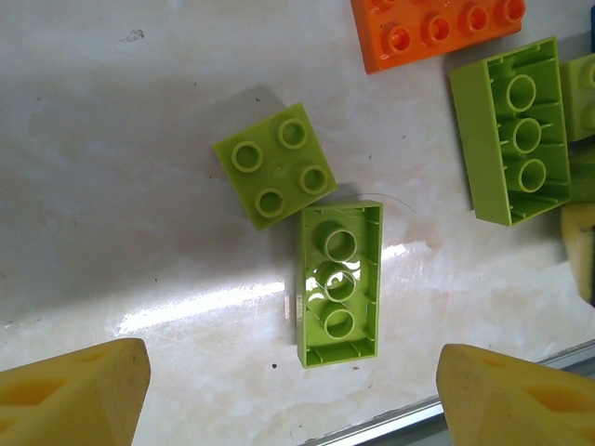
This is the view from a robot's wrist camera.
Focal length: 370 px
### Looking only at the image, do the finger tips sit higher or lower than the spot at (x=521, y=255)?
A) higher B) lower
B) lower

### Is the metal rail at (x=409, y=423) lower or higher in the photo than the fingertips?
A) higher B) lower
B) lower

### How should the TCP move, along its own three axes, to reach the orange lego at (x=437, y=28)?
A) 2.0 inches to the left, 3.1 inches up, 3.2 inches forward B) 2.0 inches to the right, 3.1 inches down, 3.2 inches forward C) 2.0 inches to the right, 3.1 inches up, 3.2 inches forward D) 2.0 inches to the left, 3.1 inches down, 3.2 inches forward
C) 2.0 inches to the right, 3.1 inches up, 3.2 inches forward

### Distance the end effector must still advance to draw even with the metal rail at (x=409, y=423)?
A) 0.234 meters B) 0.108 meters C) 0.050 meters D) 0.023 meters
C) 0.050 meters

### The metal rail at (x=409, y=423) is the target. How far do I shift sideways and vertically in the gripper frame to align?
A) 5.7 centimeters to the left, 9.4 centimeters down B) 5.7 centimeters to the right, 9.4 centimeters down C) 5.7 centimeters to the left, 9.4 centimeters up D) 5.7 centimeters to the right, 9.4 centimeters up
B) 5.7 centimeters to the right, 9.4 centimeters down

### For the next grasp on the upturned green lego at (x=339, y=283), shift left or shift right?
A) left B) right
B) right

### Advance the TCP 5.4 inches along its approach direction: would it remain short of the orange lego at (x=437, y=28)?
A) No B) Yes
A) No

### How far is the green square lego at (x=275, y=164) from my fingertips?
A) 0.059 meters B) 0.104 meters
A) 0.059 meters

